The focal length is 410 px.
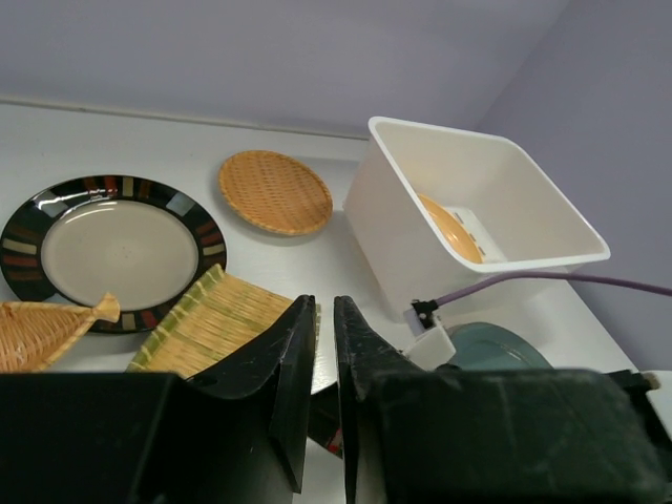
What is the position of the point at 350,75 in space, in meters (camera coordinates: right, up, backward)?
(0.021, 0.335, -0.751)

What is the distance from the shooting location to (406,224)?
504 millimetres

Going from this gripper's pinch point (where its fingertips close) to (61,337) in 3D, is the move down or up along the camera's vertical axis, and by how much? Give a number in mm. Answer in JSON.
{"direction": "down", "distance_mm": 54}

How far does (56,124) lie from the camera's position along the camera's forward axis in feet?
1.810

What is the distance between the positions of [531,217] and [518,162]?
4.07 inches

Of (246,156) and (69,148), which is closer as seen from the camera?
(69,148)

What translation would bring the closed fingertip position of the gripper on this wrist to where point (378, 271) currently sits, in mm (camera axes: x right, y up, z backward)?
(62, -3, -435)

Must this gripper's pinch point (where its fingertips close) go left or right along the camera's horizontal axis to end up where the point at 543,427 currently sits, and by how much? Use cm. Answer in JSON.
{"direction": "right", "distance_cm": 2.1}

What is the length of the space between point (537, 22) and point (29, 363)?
990mm

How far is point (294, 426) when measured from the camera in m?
0.100

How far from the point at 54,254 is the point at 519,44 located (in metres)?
0.911

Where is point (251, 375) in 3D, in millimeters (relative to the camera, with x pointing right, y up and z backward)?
(-16, -22, -77)

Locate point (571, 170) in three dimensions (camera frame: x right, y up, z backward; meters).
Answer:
(0.471, 0.176, -0.824)

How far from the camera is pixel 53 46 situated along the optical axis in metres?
0.534

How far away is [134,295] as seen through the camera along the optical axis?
0.433 meters

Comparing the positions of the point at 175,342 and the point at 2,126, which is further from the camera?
the point at 2,126

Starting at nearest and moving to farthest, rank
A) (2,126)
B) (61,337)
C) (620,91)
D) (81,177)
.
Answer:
(61,337) < (81,177) < (2,126) < (620,91)

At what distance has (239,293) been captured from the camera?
18.52 inches

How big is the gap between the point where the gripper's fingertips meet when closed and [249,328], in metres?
0.328

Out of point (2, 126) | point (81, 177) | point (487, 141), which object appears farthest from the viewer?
point (487, 141)

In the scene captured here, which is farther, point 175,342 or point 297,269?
point 297,269

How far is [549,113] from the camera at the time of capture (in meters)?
0.853

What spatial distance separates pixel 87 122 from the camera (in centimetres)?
57.8

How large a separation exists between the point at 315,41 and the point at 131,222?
16.49 inches

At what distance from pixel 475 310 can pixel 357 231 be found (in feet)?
0.711

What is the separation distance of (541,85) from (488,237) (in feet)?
1.232

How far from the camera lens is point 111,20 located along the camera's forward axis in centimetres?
53.6
